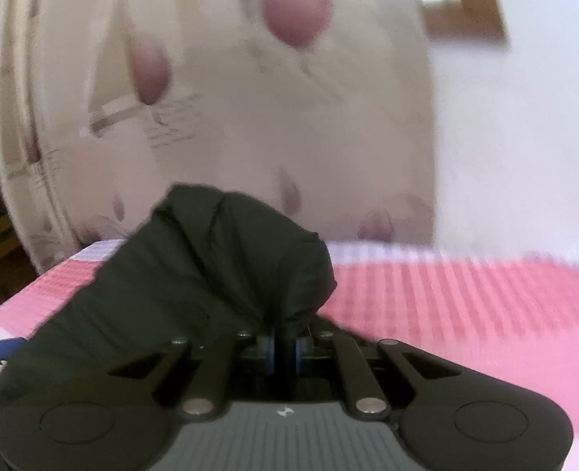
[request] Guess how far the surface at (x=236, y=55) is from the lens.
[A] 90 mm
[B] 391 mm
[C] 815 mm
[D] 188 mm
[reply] B
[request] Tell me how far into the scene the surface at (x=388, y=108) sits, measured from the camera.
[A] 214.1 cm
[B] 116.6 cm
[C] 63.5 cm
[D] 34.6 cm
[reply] D
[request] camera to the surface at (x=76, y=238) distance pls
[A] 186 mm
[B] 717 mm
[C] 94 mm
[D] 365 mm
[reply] B
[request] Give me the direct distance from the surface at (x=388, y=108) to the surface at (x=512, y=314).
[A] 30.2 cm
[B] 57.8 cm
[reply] A
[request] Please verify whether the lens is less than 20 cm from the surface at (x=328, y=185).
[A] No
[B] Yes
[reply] A
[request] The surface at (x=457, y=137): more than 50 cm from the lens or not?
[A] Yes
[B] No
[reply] B
